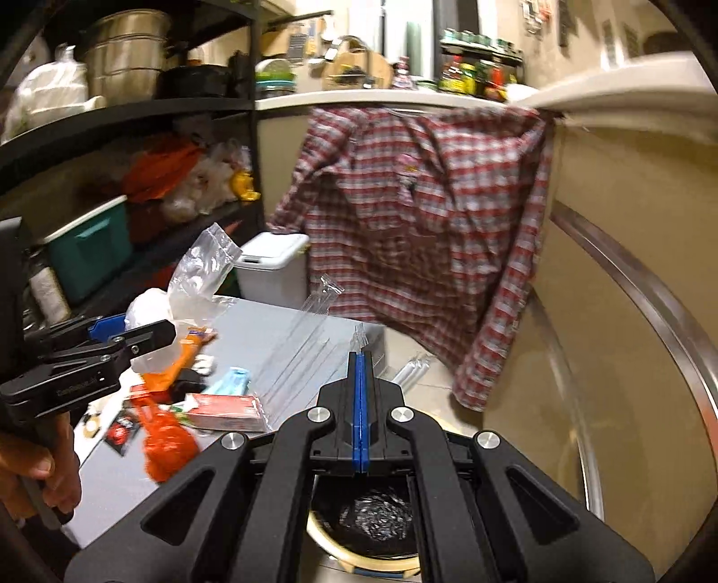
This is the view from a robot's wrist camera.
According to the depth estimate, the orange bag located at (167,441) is 26 centimeters from the camera.
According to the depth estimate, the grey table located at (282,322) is 58 centimeters from the camera.
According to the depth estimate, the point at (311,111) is 73 centimeters from the camera.
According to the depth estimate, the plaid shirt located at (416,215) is 73 centimeters from the camera.
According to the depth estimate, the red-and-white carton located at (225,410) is 33 centimeters from the camera.
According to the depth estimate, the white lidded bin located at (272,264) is 75 centimeters from the camera.
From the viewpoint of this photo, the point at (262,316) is 60 centimeters away.
